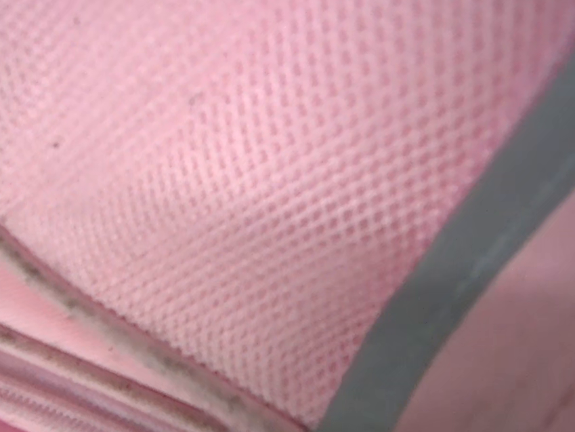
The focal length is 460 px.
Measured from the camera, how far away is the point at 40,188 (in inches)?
2.82

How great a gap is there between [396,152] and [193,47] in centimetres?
2.8

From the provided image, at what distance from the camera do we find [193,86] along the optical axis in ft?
0.192

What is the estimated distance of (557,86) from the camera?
0.051 m

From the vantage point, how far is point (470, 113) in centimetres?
5.3

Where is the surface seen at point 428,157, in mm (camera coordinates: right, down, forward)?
(17, -7, 55)

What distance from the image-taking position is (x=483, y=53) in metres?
0.051

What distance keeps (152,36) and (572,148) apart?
53 millimetres

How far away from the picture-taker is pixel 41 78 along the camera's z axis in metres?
0.065

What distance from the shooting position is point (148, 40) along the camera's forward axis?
0.059 meters

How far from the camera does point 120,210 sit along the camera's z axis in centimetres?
6.7

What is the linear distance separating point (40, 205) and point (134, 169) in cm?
2.0

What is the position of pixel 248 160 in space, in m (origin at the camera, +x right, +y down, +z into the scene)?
(-0.005, -0.007, 0.059)

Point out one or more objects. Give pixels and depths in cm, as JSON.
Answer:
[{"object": "student bag", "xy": [232, 85], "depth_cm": 5.7}]
